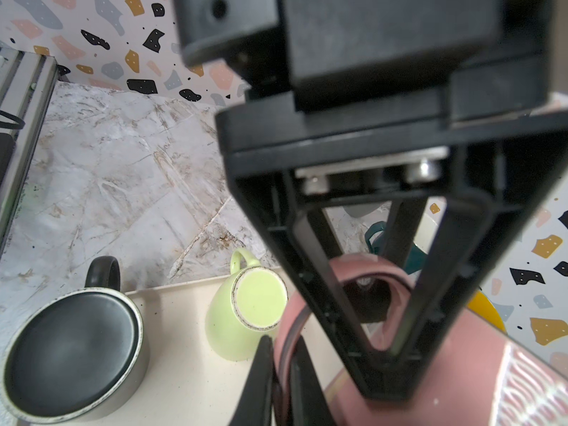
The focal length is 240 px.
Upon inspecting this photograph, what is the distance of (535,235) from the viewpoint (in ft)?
1.40

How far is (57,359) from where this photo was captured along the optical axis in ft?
0.53

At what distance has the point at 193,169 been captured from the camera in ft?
1.38

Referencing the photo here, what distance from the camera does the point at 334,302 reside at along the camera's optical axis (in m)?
0.07

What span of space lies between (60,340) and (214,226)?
220mm

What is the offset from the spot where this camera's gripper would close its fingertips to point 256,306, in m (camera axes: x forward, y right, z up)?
(0.128, -0.024, -0.032)

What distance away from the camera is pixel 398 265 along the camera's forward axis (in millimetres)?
104

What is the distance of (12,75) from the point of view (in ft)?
1.28

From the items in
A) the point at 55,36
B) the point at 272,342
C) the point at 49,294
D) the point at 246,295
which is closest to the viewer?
the point at 272,342

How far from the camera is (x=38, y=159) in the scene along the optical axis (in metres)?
0.33

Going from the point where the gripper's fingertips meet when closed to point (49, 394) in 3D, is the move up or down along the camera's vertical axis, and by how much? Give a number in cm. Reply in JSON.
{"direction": "down", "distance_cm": 5.9}

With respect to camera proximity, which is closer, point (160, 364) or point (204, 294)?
point (160, 364)

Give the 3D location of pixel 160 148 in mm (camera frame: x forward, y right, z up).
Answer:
(420, -218, 107)

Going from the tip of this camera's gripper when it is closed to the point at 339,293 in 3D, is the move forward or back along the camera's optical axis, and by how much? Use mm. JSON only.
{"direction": "back", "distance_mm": 28}

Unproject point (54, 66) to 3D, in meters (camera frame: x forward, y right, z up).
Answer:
(0.440, -0.429, 0.257)

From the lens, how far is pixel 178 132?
45.5 centimetres

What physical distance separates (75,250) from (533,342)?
0.73m

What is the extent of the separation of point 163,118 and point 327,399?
0.50 meters

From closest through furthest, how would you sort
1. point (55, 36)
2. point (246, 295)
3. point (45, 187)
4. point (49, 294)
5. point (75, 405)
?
1. point (75, 405)
2. point (246, 295)
3. point (49, 294)
4. point (45, 187)
5. point (55, 36)

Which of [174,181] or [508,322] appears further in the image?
[508,322]

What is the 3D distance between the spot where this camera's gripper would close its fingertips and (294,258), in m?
0.05

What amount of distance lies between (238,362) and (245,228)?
17.8 cm

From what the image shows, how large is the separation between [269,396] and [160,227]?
12.85 inches

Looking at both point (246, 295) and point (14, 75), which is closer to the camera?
point (246, 295)

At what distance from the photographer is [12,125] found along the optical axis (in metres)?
0.32

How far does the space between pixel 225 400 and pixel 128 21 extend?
60.2 centimetres

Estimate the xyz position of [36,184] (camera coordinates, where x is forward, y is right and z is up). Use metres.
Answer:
(0.311, -0.326, 0.035)
